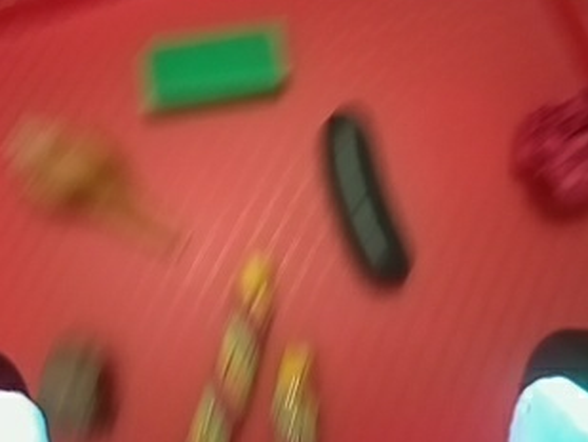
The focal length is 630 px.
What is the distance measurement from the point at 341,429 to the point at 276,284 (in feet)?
0.204

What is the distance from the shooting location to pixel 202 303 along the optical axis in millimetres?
263

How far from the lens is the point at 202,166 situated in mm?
273

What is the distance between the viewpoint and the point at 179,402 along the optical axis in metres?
0.255

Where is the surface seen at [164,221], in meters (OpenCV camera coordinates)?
(-0.055, 0.001, 0.268)

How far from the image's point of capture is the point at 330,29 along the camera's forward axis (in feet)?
0.939

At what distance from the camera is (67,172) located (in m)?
0.258

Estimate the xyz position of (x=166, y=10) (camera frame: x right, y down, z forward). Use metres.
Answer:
(-0.060, -0.099, 0.287)

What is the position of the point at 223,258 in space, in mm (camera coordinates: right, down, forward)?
(-29, 16, 266)

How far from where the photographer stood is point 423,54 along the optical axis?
0.285m

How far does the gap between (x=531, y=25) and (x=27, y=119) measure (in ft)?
0.776

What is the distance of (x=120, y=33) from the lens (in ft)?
0.933

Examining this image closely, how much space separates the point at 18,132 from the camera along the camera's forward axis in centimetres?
27.5

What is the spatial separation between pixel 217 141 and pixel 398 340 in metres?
0.113

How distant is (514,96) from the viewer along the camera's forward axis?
11.08 inches

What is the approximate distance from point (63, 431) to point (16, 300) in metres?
0.058

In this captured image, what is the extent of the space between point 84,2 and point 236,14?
73 millimetres

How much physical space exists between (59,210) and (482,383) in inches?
7.50
